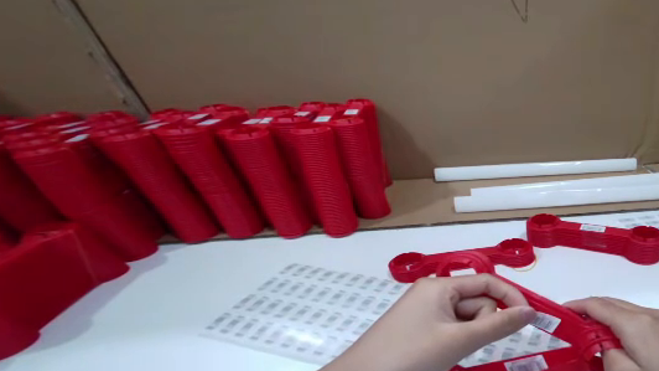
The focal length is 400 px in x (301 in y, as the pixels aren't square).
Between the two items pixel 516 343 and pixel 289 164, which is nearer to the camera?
pixel 516 343

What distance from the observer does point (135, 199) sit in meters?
0.600

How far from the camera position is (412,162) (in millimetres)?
642

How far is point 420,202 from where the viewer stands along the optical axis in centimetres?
59.4

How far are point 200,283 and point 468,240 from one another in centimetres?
27.8

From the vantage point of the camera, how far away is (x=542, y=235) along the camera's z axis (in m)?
0.391

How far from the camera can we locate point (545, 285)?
0.337m

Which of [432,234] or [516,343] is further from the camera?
[432,234]

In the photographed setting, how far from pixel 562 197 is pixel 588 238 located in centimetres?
11.8

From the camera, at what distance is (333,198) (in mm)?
517

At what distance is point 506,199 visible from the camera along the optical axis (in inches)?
19.23

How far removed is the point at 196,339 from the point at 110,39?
49.2cm

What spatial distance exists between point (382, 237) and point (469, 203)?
12.2 centimetres

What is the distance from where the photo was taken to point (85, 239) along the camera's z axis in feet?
1.844

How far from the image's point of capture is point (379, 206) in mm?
560

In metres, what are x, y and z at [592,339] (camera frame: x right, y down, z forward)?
(0.146, 0.124, 0.198)

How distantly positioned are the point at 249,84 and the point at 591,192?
50.1 cm

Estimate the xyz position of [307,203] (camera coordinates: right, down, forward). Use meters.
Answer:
(-0.023, 0.029, 0.544)

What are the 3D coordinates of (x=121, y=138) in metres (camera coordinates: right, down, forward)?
(-0.190, -0.061, 0.540)

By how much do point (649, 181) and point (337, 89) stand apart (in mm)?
465
